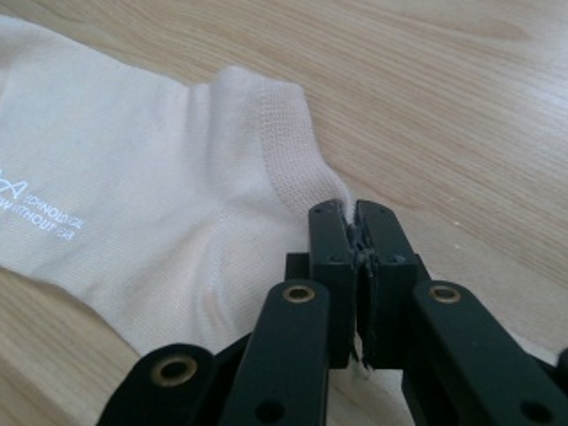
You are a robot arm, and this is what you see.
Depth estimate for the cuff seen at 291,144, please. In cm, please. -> ~10.4 cm
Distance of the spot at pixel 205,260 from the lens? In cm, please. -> ~9.8 cm
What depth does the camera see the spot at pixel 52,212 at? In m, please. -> ~0.129 m
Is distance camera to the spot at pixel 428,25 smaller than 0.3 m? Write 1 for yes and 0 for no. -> 1
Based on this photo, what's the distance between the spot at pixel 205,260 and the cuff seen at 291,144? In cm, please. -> ~3.7 cm
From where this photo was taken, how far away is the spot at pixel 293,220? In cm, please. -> ~9.7 cm
